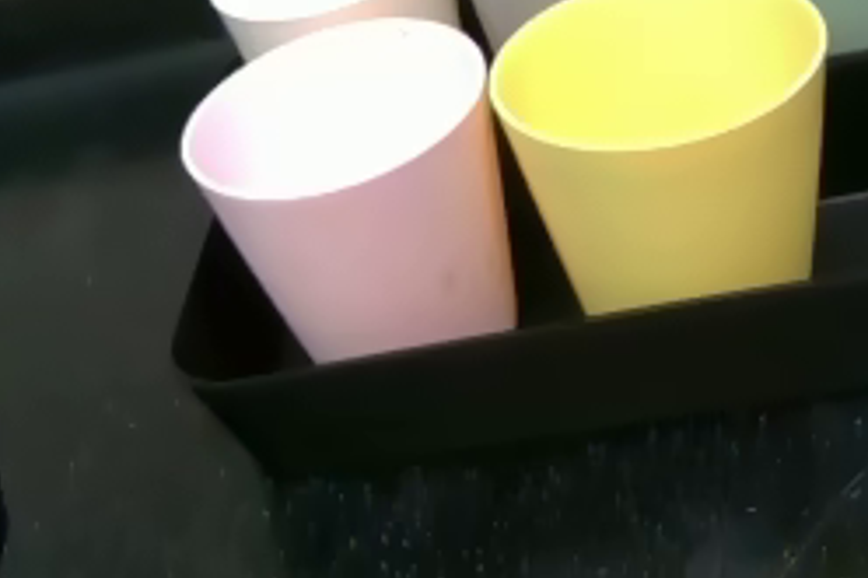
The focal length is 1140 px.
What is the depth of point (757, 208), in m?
0.25
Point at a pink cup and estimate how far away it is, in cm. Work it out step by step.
Location: (337, 138)
Edge pixels: (321, 34), (374, 352)
Size in the image = sqrt((374 - 321)^2 + (352 - 34)^2) = 322 px
Real size: about 8.5 cm
Depth = focal length * real size / size in the image = 1140 * 8.5 / 322 = 30.1 cm
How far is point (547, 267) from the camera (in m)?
0.32
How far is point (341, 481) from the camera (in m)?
0.29
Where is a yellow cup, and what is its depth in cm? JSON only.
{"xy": [656, 78], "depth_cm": 30.0}
